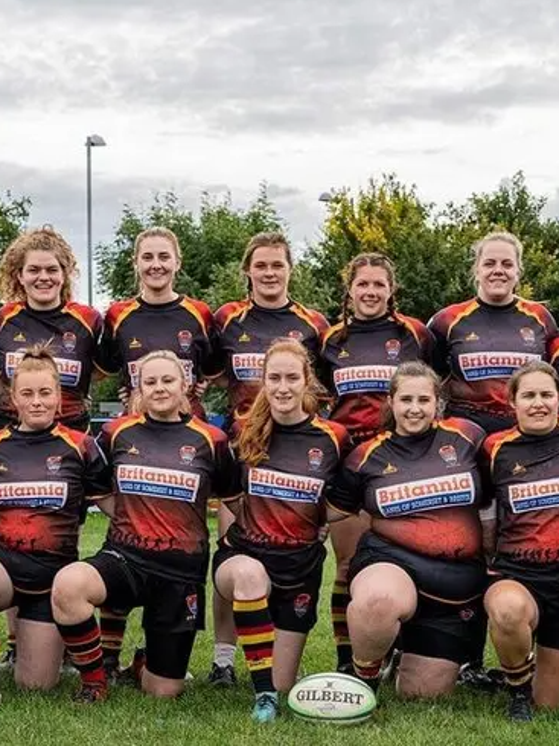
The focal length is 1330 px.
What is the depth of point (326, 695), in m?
5.17
